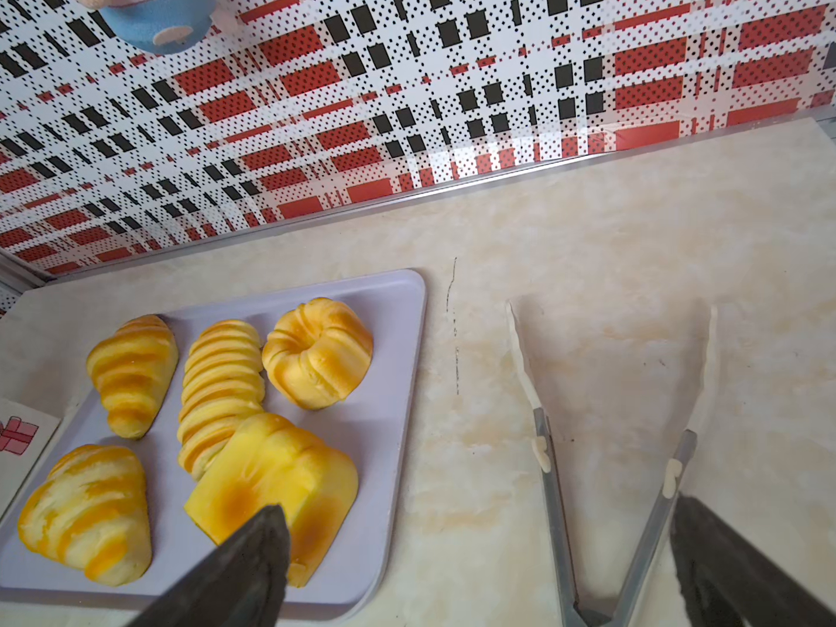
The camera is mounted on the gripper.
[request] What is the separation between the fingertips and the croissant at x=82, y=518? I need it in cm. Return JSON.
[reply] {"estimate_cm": 37.6}
